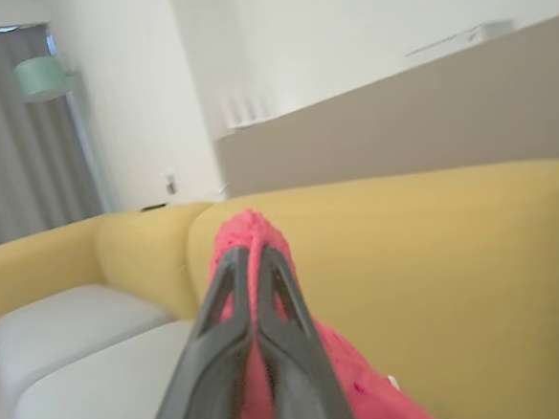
**What's the difference between how far the surface at <261, 146> is and how far the surface at <546, 58> is from the camera?
(A) 0.4 m (B) 0.7 m**
B

**For this image, determine the depth of the surface at <303, 0>.
(A) 2.6 m (B) 1.6 m (C) 4.3 m**
B

**In this photo, does the surface at <81, 72> lie less than 7 m from the point the shot was taken from?
(A) No (B) Yes**
B

**So how far away from us is the surface at <552, 350> in this picture?
(A) 0.6 m (B) 0.4 m**
A

